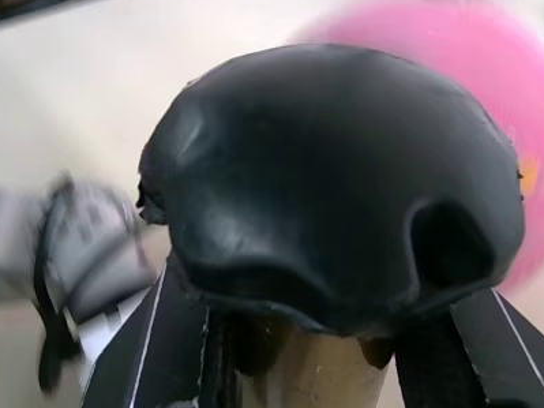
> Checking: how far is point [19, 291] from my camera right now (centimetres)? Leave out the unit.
27
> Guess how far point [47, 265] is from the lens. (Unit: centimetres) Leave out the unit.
26
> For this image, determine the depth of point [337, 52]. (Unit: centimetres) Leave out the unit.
7
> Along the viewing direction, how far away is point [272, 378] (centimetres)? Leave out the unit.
8
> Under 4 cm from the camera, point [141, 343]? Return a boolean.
False
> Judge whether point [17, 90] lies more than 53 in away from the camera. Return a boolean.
False
